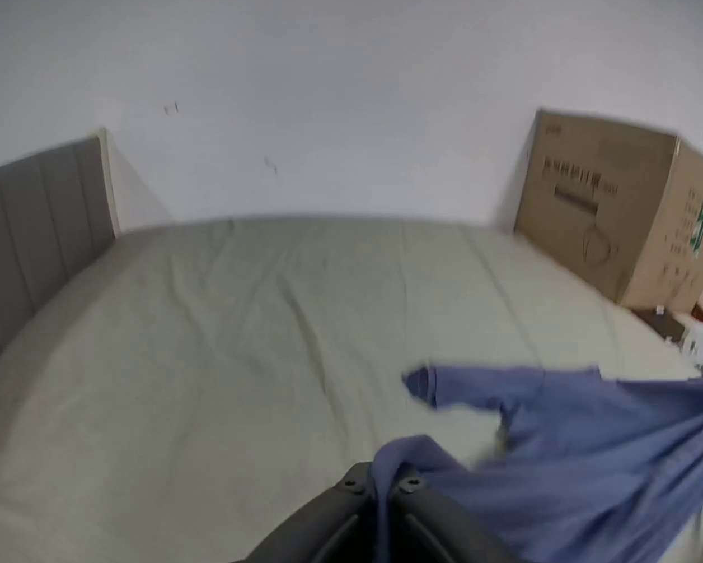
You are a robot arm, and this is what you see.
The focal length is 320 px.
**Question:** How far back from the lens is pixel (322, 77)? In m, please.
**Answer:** The estimated depth of pixel (322, 77) from the camera is 0.877 meters.

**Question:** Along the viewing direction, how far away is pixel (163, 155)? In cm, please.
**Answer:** The z-distance from the camera to pixel (163, 155) is 90.6 centimeters.

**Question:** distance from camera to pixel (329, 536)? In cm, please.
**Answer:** Along the camera's viewing axis, pixel (329, 536) is 5.9 centimeters out.

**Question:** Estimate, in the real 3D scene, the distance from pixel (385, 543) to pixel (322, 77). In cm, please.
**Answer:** Pixel (322, 77) lies at a distance from pixel (385, 543) of about 108.2 centimeters.

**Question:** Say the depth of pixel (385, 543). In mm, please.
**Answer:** The camera sees pixel (385, 543) at a depth of 72 millimeters.

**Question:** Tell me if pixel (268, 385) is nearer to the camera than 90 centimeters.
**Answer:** Yes

